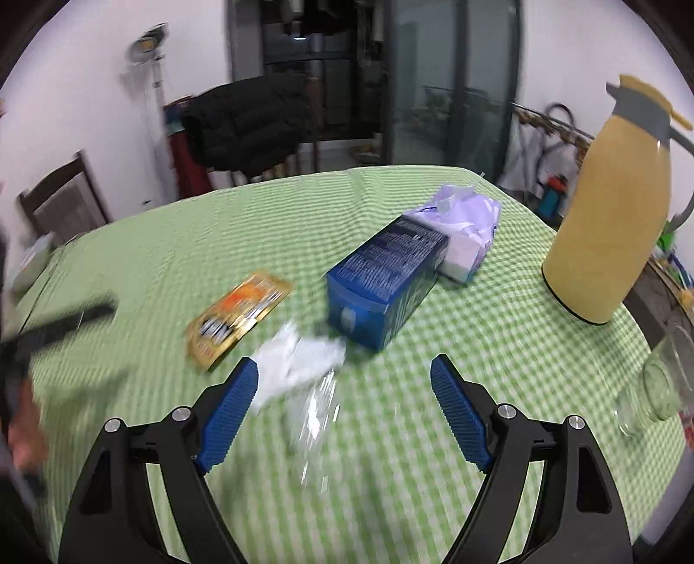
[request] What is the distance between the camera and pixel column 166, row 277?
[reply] 12.0 inches
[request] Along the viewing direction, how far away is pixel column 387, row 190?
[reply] 17.9 inches
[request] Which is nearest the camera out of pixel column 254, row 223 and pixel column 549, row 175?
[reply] Pixel column 254, row 223
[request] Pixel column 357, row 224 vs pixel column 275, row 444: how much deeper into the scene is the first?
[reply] 8.0 inches
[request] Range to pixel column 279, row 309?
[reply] 10.4 inches
